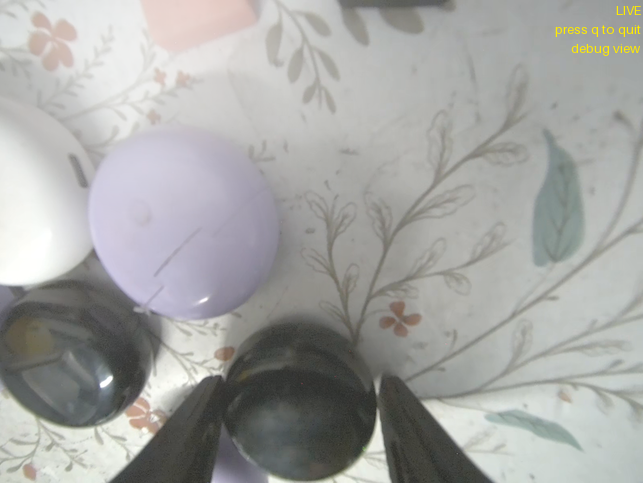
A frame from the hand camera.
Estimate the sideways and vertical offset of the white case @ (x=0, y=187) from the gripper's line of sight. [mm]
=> 76 mm to the left, then 68 mm up
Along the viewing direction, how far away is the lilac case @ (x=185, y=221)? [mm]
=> 64 mm
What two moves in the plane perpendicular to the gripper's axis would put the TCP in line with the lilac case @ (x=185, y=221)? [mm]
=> 29 mm to the left, then 62 mm up
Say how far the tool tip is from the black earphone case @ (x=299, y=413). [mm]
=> 19 mm
